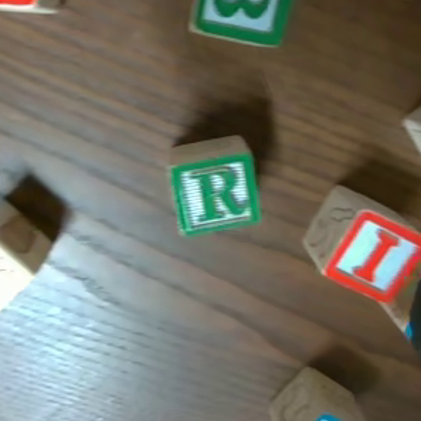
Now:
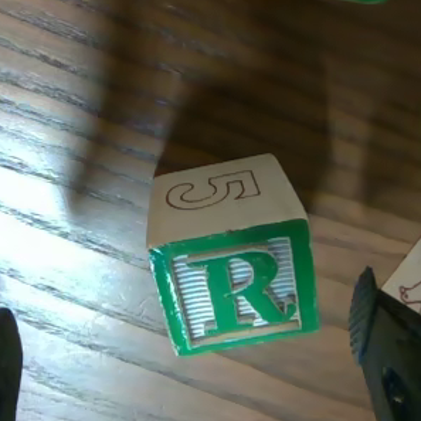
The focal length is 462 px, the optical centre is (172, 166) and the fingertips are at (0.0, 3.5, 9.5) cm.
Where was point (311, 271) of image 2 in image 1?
[255, 185]
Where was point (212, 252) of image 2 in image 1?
[201, 170]
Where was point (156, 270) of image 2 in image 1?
[172, 180]
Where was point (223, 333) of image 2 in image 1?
[208, 220]
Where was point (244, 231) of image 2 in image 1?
[219, 159]
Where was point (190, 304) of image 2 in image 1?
[190, 200]
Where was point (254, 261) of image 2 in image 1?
[224, 177]
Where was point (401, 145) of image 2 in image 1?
[314, 132]
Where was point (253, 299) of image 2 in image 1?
[224, 200]
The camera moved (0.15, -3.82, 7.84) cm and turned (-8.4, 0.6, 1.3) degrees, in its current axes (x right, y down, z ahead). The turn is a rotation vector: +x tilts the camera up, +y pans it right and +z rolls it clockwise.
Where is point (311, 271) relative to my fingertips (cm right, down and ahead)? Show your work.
In image 1: (255, 185)
Lens distortion: small
Corrected for the turn = (255, 185) rotated by (8.4, -0.6, -1.3) degrees = (250, 115)
Parallax in y = 115 - 271 = -156 px
Pixels from centre = 115 - 166 = -51 px
Depth = (focal length · move down - pixels from centre · move ahead) / parallax = (462 · (-3.82) - (-51) · 7.84) / (-156) = (-1764.84 - (-399.84)) / (-156) = -1365 / (-156) = 8.8 cm
Right of the camera = (x - centre x) · depth / focal length = (311 - 172) · 8.8 / 462 = 2.6 cm
Down from the camera = (y - centre y) · depth / focal length = (271 - 166) · 8.8 / 462 = 2.0 cm
From the fingertips = (right, down, depth) - fingertips = (2.6, 2.0, 8.8) - (0.0, 3.5, 9.5) = (2.6, -1.5, -0.7) cm
Between the fingers? maybe
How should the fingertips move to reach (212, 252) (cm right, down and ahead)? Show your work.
In image 1: (201, 170)
Lens distortion: small
Corrected for the turn = (201, 170) rotated by (8.4, -0.6, -1.3) degrees = (196, 101)
Parallax in y = 101 - 252 = -151 px
Pixels from centre = 101 - 166 = -65 px
Depth = (focal length · move down - pixels from centre · move ahead) / parallax = (462 · (-3.82) - (-65) · 7.84) / (-151) = (-1764.84 - (-509.6)) / (-151) = -1255.24 / (-151) = 8.3 cm
Right of the camera = (x - centre x) · depth / focal length = (212 - 172) · 8.3 / 462 = 0.7 cm
Down from the camera = (y - centre y) · depth / focal length = (252 - 166) · 8.3 / 462 = 1.5 cm
From the fingertips = (right, down, depth) - fingertips = (0.7, 1.5, 8.3) - (0.0, 3.5, 9.5) = (0.7, -2.0, -1.2) cm
Between the fingers? no
